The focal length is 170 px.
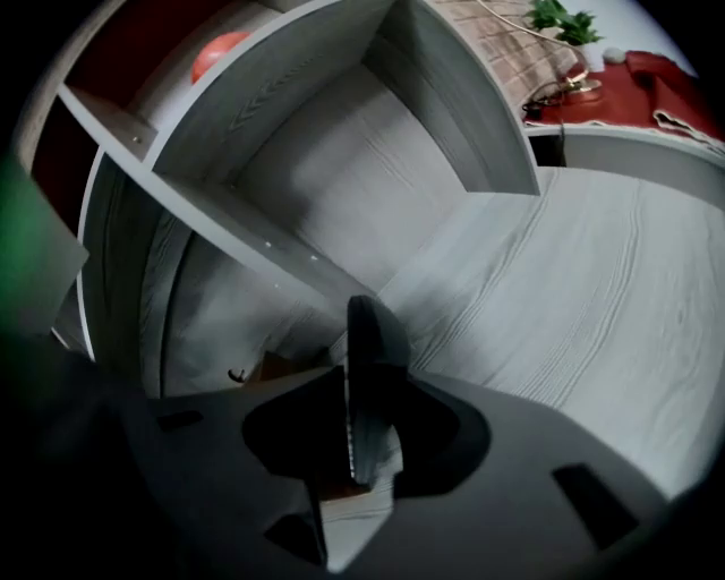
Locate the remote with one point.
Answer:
(363, 364)

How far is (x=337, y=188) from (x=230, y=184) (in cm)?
13.4

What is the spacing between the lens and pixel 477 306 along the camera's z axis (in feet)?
0.485

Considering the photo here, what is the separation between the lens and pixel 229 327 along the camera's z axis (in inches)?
9.46

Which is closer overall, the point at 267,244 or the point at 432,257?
the point at 267,244

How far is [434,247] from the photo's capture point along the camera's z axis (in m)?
0.241

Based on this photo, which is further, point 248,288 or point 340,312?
point 248,288

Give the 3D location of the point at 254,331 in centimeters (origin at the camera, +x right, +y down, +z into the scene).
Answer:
(-19.2, 7.9, 25.6)

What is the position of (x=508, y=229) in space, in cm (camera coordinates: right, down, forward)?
(16.3, -6.5, 15.9)

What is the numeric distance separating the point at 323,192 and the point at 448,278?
0.623 feet

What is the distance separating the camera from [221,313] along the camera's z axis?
22.6cm

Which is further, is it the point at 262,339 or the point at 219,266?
the point at 262,339

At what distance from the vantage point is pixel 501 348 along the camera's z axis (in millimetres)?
113

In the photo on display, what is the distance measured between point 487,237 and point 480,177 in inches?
3.97

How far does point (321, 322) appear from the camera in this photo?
0.912ft

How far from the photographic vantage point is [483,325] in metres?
0.134

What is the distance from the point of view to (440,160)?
0.215m

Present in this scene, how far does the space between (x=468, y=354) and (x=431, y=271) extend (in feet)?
0.393
